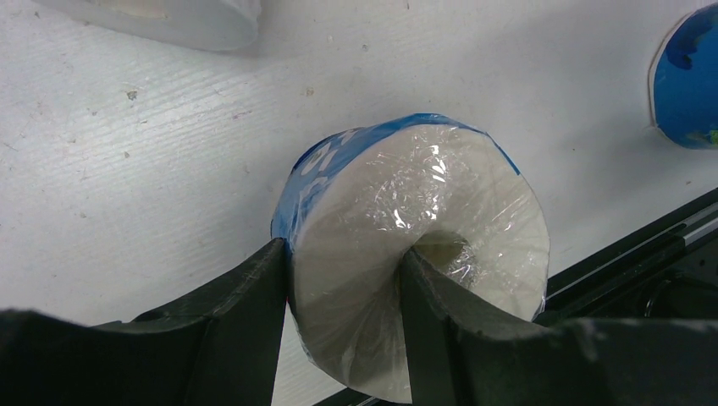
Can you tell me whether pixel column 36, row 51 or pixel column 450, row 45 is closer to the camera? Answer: Pixel column 36, row 51
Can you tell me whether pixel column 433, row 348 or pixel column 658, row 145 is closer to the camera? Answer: Pixel column 433, row 348
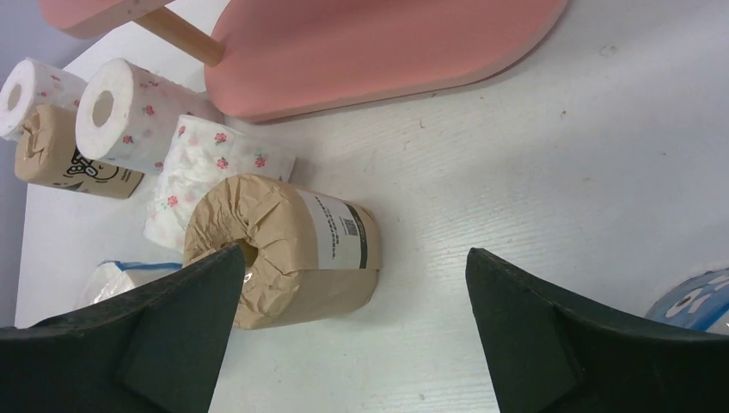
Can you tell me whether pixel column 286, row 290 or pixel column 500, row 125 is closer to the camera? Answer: Pixel column 286, row 290
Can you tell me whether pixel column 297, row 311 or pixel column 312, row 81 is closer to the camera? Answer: Pixel column 297, row 311
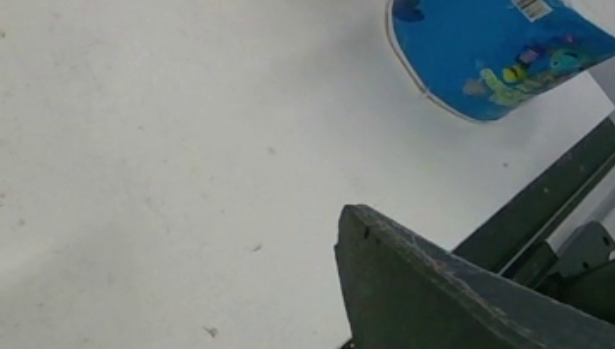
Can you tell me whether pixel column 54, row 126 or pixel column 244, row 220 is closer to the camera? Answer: Pixel column 54, row 126
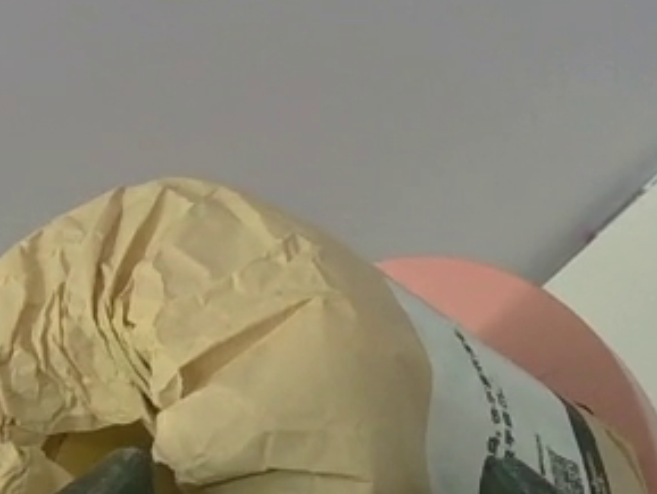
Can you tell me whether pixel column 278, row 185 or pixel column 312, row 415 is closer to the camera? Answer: Pixel column 312, row 415
